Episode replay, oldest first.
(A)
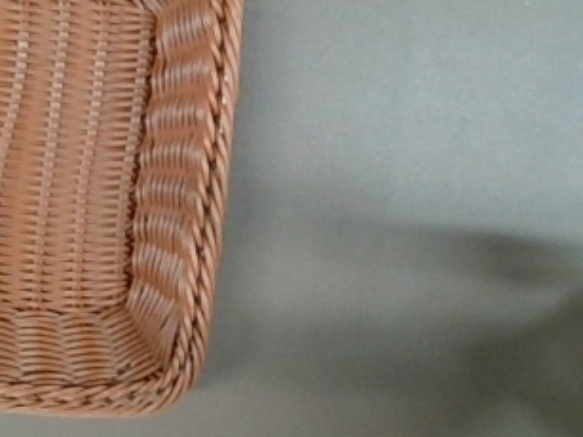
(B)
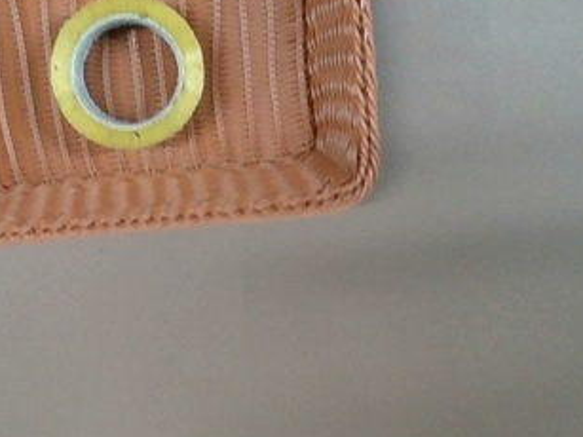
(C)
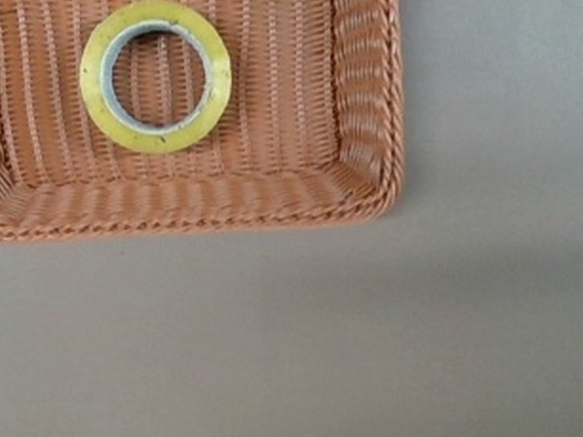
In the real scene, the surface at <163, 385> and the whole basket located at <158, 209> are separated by 163 millimeters, point to point.
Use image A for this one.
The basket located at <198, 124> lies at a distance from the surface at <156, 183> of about 47 millimeters.
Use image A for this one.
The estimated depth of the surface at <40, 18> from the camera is 370 millimeters.
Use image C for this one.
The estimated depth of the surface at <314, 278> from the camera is 627 millimeters.
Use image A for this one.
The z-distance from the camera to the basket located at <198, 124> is 353 millimeters.
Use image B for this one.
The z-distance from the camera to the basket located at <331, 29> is 563 millimeters.
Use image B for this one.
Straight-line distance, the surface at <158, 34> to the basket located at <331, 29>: 131 millimeters.
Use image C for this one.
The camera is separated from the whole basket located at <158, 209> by 562 millimeters.
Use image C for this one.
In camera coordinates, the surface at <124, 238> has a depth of 604 millimeters.
